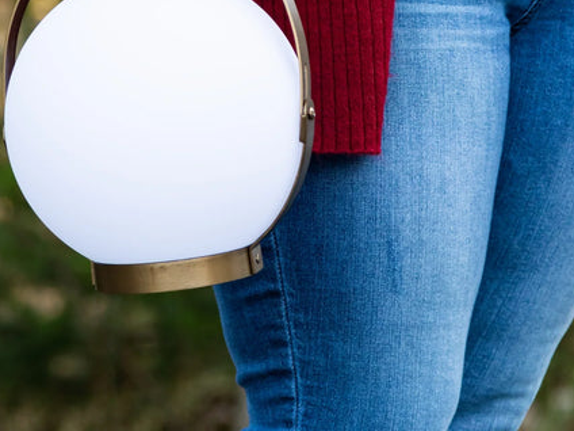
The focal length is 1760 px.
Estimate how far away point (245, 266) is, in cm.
109.2
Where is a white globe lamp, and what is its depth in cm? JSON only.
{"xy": [159, 124], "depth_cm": 103.0}
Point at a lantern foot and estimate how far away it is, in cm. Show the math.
Location: (178, 273)
Opposite edges: (92, 282), (263, 262)
Size in pixels = √((263 − 92)² + (282 − 262)²) = 172 px
Real size ≈ 10.5 cm
Distance from the camera = focal length × real size / size in pixels = 1760 × 10.5 / 172 = 107.4 cm
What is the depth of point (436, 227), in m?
1.11
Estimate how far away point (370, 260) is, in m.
1.11
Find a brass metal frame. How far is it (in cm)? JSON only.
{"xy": [199, 264], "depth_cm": 107.3}
